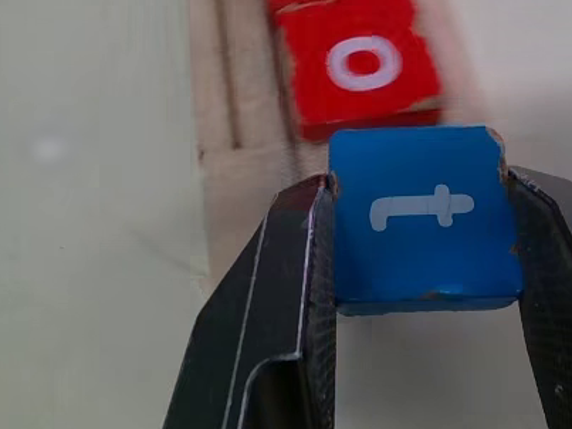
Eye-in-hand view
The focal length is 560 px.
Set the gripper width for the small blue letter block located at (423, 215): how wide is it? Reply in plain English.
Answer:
From the image, the width of the small blue letter block located at (423, 215) is estimated at 0.029 m.
